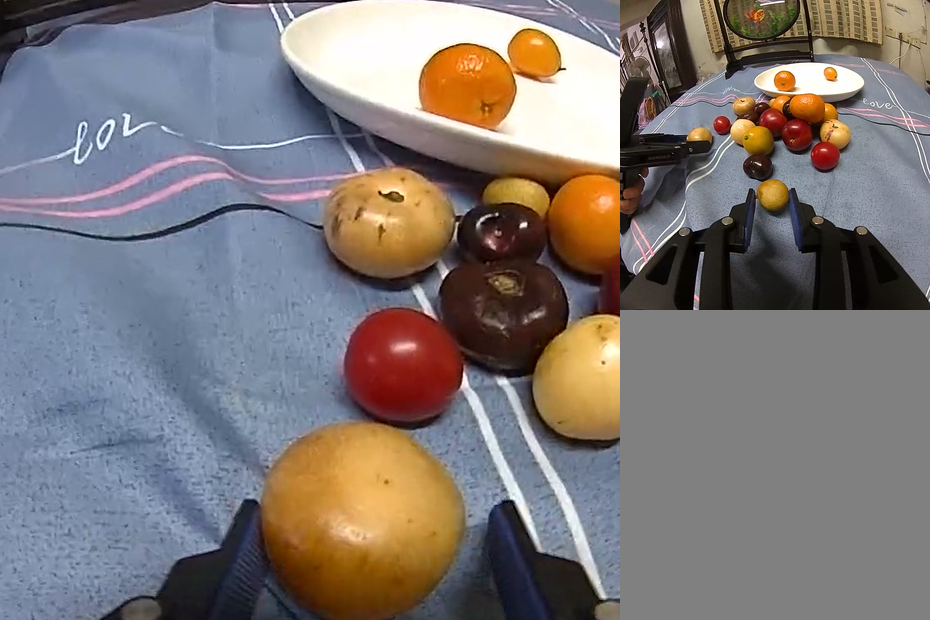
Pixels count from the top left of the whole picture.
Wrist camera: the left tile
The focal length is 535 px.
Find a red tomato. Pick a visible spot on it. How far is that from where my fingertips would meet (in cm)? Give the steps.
Where the fingertips would meet: at (374, 514), depth ~ 13.1 cm
Red tomato: at (403, 363), depth ~ 13.6 cm
Forward = object depth - fingertip depth = 13.6 - 13.1 = 0.5 cm
Right of the fingertips ~ 0.7 cm
Down from the fingertips ~ -3.8 cm
Straight-line distance = sqrt(forward**2 + right**2 + down**2) = sqrt(0.5**2 + 0.7**2 + (-3.8)**2) = 3.9 cm
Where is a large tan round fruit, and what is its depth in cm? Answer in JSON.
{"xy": [363, 519], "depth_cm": 10.0}
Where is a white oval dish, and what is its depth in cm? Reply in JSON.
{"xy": [603, 130], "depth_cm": 28.5}
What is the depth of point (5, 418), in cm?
13.1
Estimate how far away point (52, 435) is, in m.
0.130
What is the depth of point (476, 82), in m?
0.212
